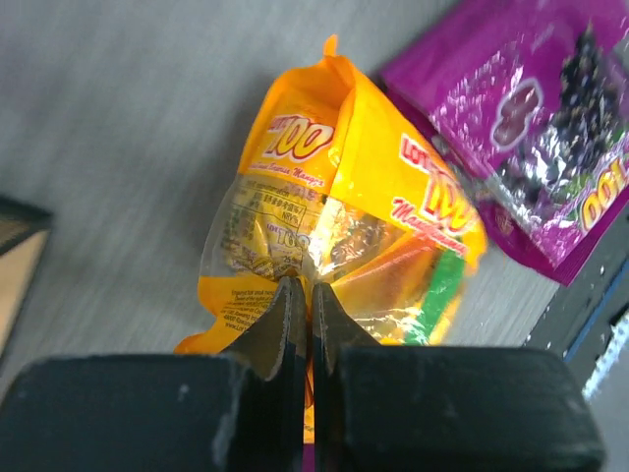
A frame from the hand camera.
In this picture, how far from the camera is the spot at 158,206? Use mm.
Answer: 214
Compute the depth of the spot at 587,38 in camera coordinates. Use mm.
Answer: 211
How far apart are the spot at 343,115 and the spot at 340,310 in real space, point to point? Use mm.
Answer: 74
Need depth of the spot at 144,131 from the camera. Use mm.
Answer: 202
